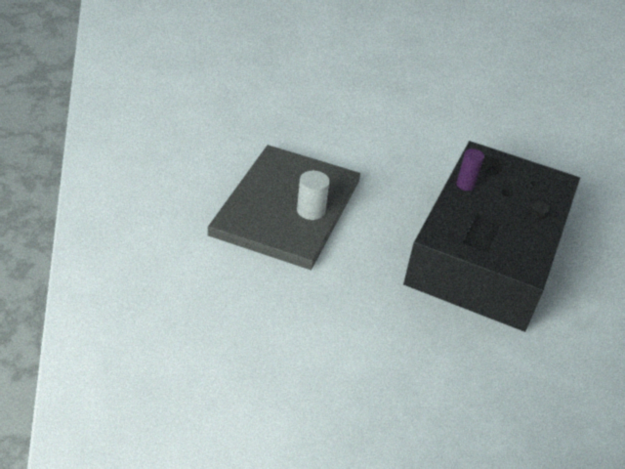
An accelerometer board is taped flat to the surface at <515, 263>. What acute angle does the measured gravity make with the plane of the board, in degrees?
90
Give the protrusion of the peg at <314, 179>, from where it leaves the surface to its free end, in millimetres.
37
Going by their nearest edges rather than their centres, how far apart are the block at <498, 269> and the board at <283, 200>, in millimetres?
81
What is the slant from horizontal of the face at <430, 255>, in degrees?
90
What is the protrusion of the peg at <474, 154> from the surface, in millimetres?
35
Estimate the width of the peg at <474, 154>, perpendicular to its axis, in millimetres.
18
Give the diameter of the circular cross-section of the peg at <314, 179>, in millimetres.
27
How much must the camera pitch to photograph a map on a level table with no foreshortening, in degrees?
47
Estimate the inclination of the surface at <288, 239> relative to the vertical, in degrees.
90
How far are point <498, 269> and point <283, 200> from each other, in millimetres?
219
